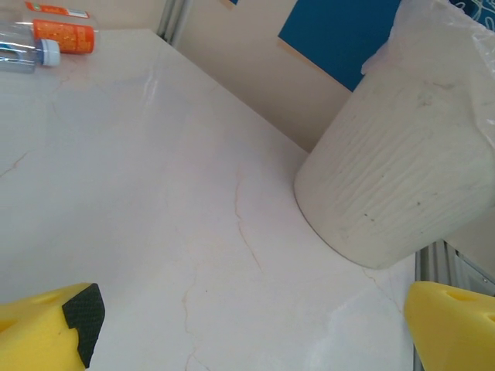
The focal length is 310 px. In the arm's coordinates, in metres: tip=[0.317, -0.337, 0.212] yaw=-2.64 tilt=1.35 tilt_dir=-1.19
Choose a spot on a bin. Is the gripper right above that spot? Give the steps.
Bin: pixel (394, 177)
Where the gripper would land: below the image
Error right in the image ~ 0.212 m
Error up in the image ~ 0.229 m
Image right, in the arm's axes = (cos(yaw), sin(yaw)) = (cos(-2.64), sin(-2.64)) = (-0.877, -0.481)
Image up, in the arm's axes = (-sin(yaw), cos(yaw)) = (0.481, -0.877)
Move = error right * image right + error up * image up = 0.212 * (-0.877, -0.481) + 0.229 * (0.481, -0.877) = (-0.076, -0.303) m
New position = tip + move = (0.317, -0.337) + (-0.076, -0.303) = (0.241, -0.640) m
Distance to move = sqrt((-0.076)**2 + (-0.303)**2) = 0.312 m
Lined up (within 0.02 m)? 0.312 >= 0.02, so no
